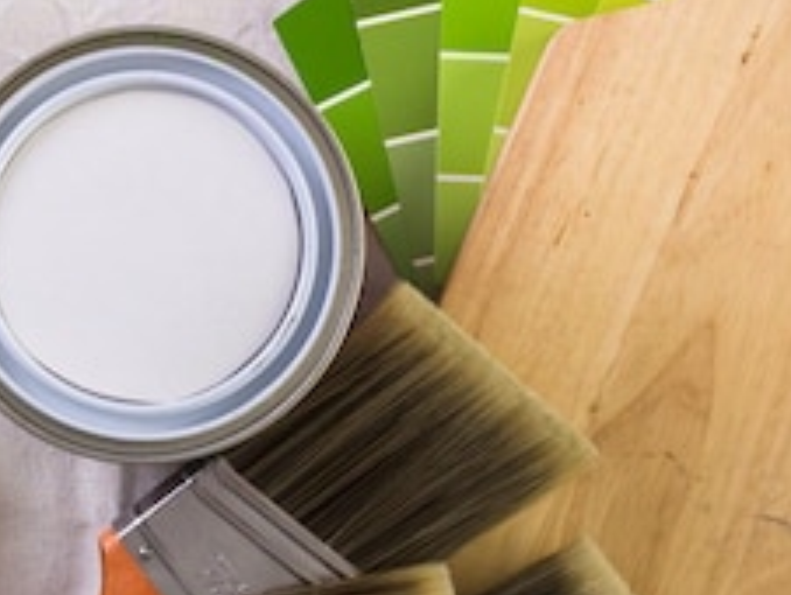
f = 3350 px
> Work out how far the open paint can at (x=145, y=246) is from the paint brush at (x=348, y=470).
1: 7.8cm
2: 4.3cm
1
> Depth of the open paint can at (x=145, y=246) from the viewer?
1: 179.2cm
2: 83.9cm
2
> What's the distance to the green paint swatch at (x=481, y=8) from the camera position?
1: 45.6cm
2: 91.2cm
2
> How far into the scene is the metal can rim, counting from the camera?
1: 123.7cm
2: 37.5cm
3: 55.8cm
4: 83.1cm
4
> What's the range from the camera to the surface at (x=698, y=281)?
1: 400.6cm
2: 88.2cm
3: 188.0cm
2
